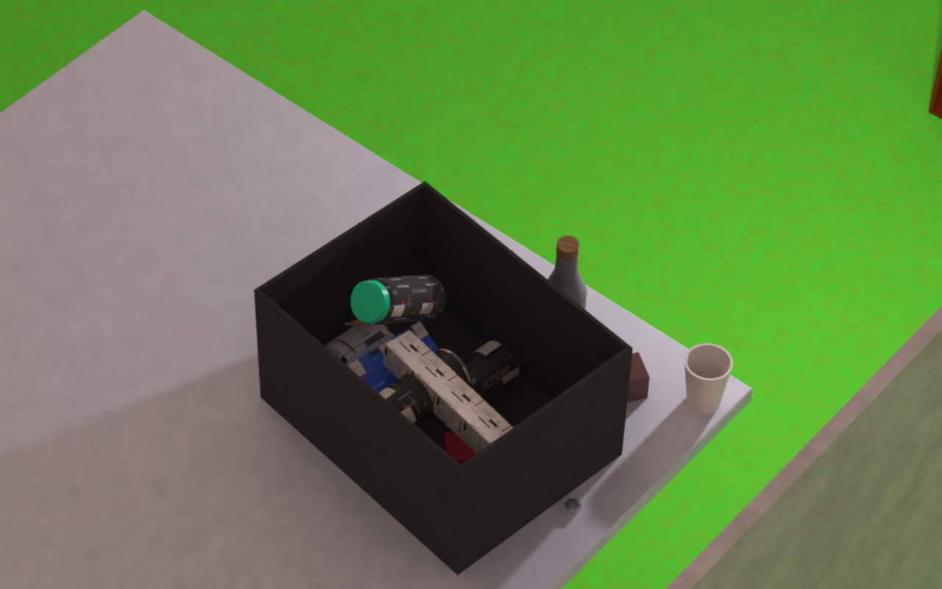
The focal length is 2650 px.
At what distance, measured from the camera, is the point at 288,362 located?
11.456ft

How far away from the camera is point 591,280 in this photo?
4.873 m

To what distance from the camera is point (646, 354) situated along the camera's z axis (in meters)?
3.686

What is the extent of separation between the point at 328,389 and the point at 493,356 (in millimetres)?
265

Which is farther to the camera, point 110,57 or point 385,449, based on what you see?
point 110,57

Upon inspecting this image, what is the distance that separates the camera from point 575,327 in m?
3.474

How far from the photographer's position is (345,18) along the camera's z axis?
17.506ft

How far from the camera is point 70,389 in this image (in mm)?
3622

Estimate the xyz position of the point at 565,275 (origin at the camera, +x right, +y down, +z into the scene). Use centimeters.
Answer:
(12.6, -2.5, 353.1)

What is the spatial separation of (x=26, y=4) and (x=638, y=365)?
2.173 m

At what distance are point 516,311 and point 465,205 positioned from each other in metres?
1.435

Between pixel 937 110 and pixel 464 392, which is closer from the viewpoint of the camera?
pixel 464 392

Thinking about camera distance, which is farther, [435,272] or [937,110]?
[937,110]

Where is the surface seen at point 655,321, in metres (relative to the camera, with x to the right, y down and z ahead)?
(0.335, 0.049, 4.809)

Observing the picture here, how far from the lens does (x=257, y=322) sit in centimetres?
350.2

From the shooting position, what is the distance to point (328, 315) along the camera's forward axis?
3610mm

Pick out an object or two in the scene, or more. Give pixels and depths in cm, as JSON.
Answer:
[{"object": "nut", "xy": [574, 503], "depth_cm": 350.4}, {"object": "jar", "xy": [398, 300], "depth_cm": 342.2}]

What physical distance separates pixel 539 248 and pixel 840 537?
6.148 feet
